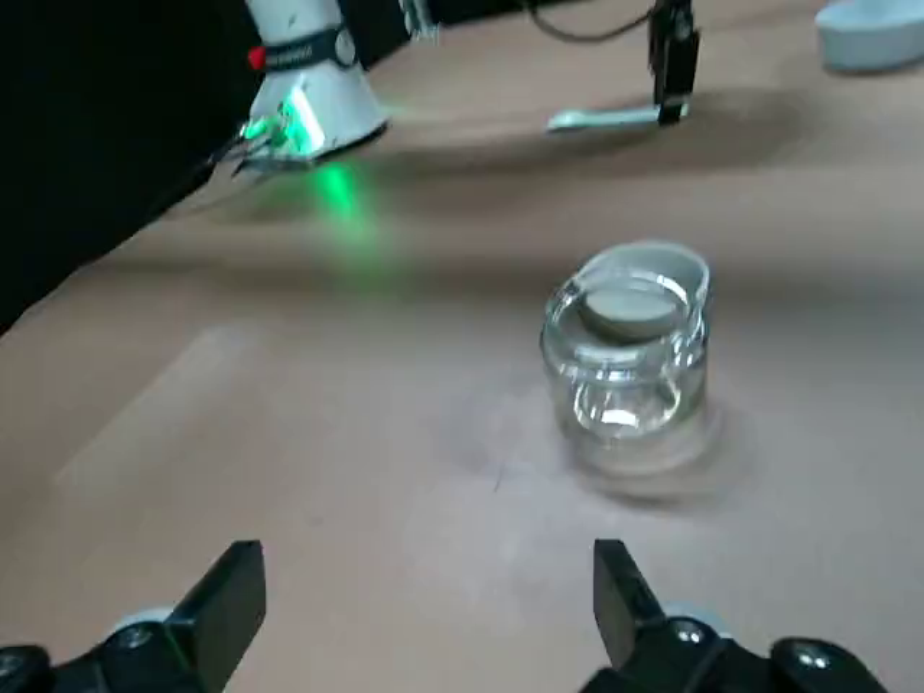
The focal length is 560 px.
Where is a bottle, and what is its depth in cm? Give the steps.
Position in the image: (627, 363)
Edges: (545, 364), (707, 359)
Apparent size = √((707 − 545)² + (364 − 359)²) = 162 px
Real size ≈ 8.6 cm
Distance from the camera = focal length × real size ÷ apparent size = 560 × 8.6 ÷ 162 = 29.7 cm
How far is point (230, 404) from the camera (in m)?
0.411
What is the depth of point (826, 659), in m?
0.087
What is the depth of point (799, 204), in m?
0.424
